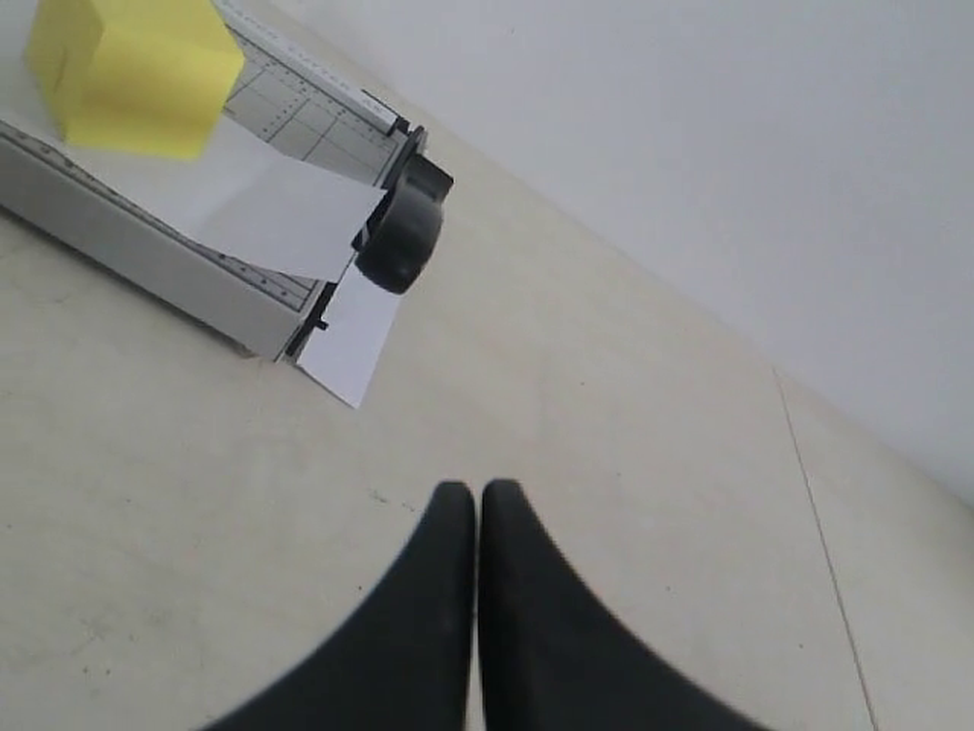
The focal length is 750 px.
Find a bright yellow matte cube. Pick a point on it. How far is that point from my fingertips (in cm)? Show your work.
Where the fingertips would meet: pixel (479, 537), depth ≈ 12.1 cm
Bright yellow matte cube: pixel (137, 75), depth ≈ 31.1 cm
Forward = object depth - fingertip depth = 31.1 - 12.1 = 19.0 cm
Right of the fingertips ≈ -14.0 cm
Down from the fingertips ≈ -13.6 cm
Straight-line distance = sqrt(forward^2 + right^2 + down^2) = sqrt(19.0^2 + (-14.0)^2 + (-13.6)^2) = 27.2 cm
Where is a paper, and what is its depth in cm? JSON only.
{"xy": [340, 357], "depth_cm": 38.6}
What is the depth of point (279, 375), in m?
0.35
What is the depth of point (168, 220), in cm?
32.5
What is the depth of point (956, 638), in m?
0.56
